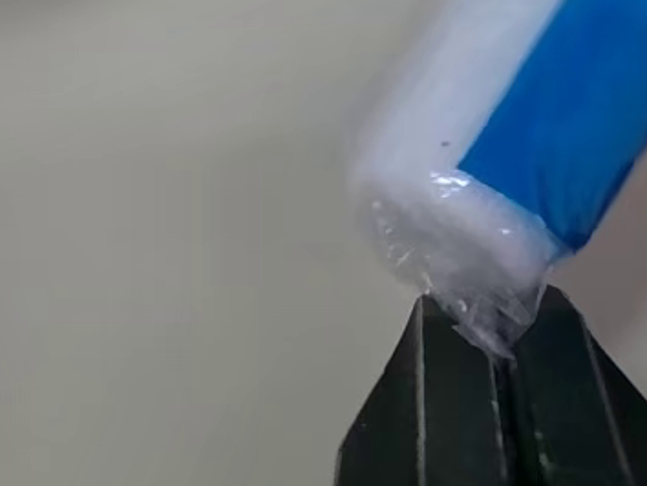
Q1. Need depth of point x=487, y=174 from the camera. No need to be exact. Tell me briefly.
A1. Measured from the camera, point x=487, y=174 is 7cm away.

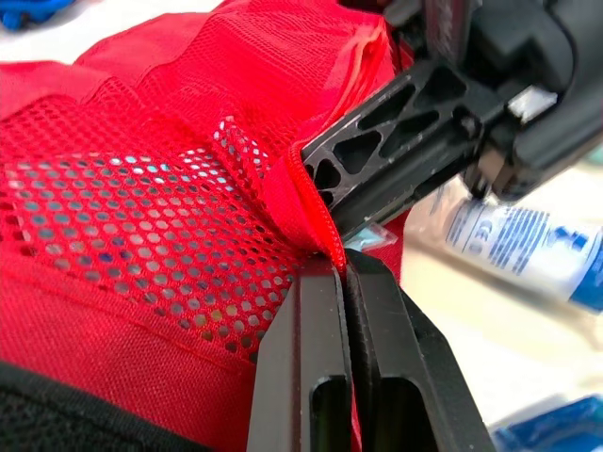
Q2. Need depth of point x=583, y=423 from the camera. No need to be exact. Tell me briefly.
A2. Measured from the camera, point x=583, y=423 is 12cm away.

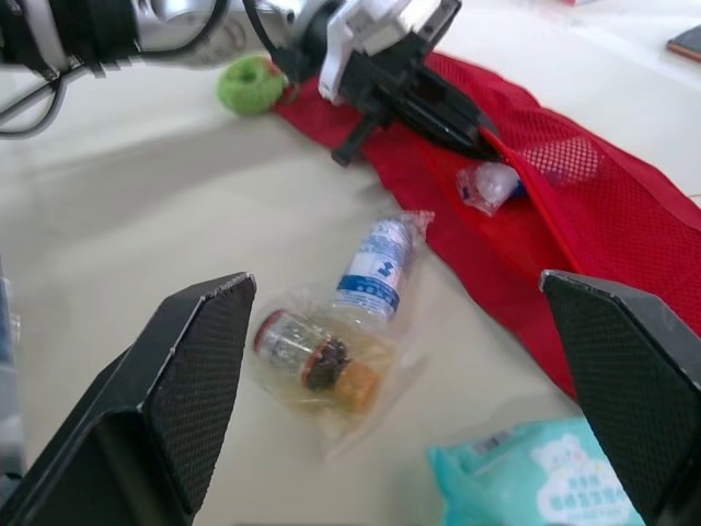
Q3. Need depth of point x=428, y=224 from the camera. No need to be exact. Tell me briefly.
A3. Measured from the camera, point x=428, y=224 is 27cm away.

